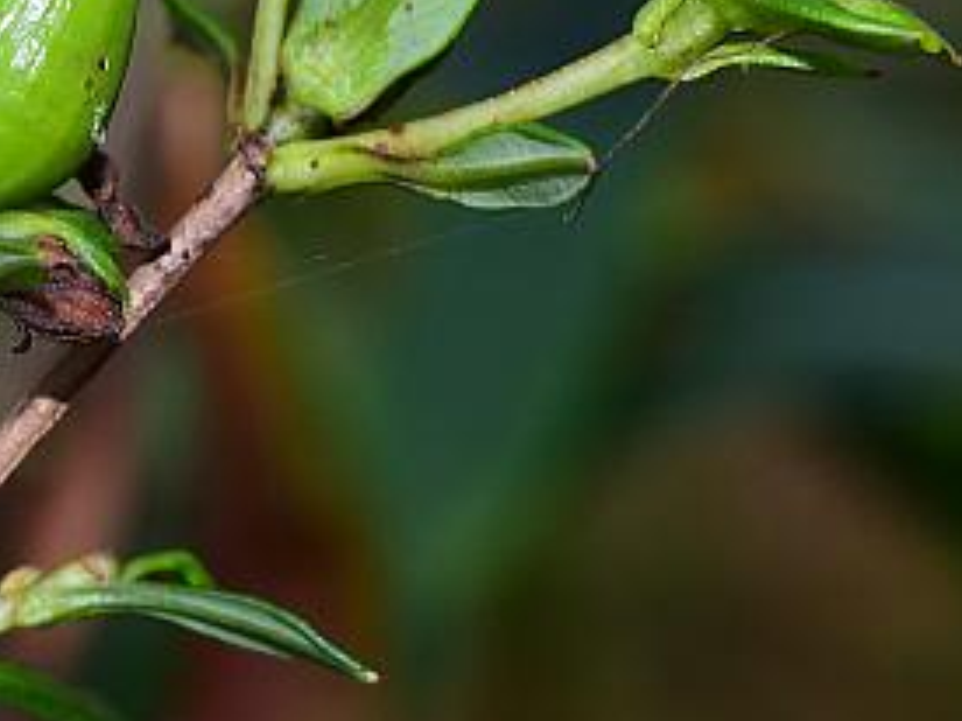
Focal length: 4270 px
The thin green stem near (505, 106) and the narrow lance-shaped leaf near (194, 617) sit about 2.2 centimetres from each other.
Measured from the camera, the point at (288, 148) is 15.1 centimetres away.
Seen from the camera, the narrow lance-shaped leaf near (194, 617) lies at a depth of 15.3 centimetres.
